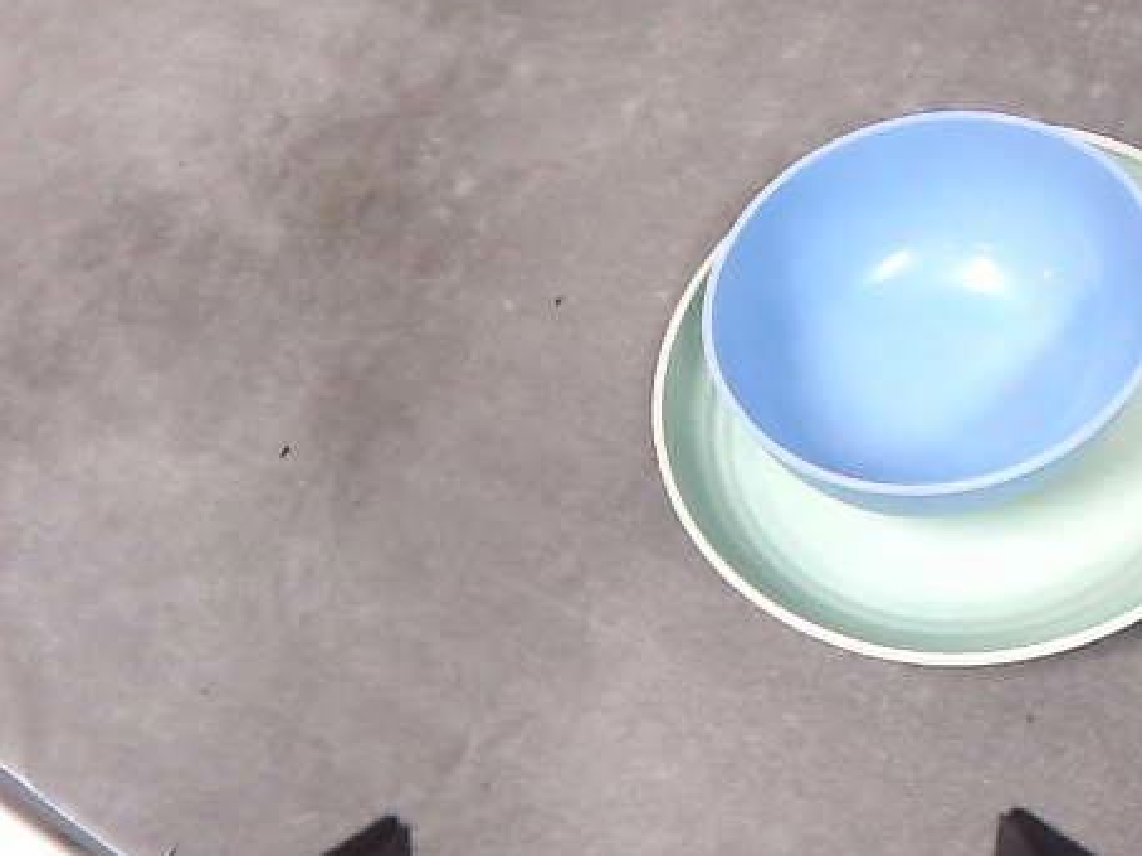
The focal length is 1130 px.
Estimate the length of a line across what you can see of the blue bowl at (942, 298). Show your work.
True span ≈ 13.3 cm
Edge pixels: (753, 426), (1128, 176)
Span in the image = √((1128 - 753)² + (426 - 176)²) = 451 px
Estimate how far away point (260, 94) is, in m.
0.531
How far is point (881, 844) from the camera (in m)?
0.334
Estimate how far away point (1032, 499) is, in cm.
36.7
